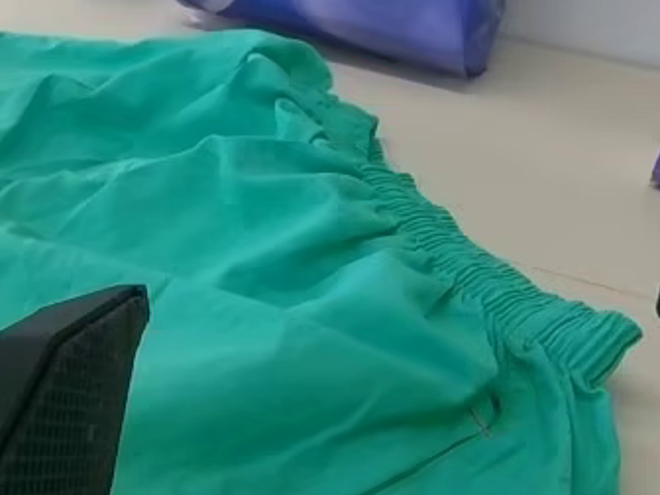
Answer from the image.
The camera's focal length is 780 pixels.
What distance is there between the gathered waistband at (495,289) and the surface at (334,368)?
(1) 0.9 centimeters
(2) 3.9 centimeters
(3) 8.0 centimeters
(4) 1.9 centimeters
(3) 8.0 centimeters
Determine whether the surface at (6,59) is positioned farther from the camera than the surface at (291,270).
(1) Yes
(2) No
(1) Yes
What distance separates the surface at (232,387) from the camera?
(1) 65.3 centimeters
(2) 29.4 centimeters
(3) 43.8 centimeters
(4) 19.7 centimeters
(4) 19.7 centimeters
